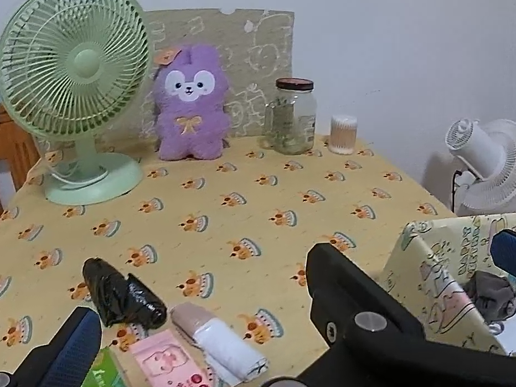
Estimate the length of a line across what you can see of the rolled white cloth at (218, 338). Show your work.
Real size ≈ 3.1 cm
Edges: (204, 354), (230, 327)
Size in the image = √((230 − 204)² + (354 − 327)²) = 37 px
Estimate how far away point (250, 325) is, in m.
0.295
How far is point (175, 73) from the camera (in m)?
0.584
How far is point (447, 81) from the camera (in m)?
0.725
